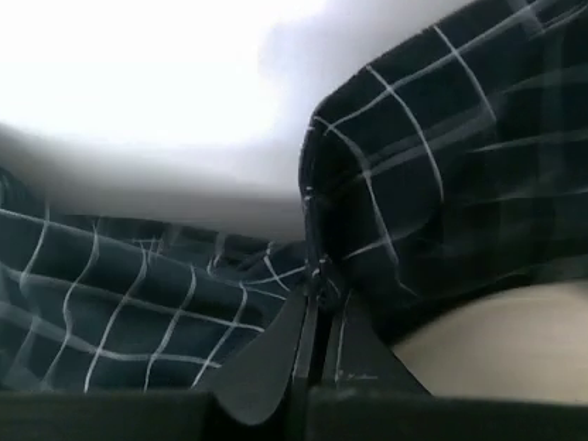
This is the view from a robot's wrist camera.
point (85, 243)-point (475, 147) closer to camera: Point (475, 147).
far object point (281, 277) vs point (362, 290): Point (281, 277).
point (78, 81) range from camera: 173mm.
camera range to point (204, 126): 173mm.
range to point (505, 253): 153mm.
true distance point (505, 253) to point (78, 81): 135mm.
